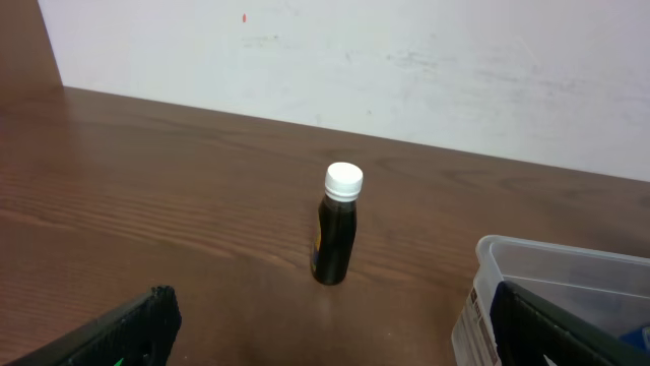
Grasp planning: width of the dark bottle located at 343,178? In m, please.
About 0.032 meters.
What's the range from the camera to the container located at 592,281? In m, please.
Roughly 0.247 meters.
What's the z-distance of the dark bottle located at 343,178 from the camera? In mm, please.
That's 260 millimeters.
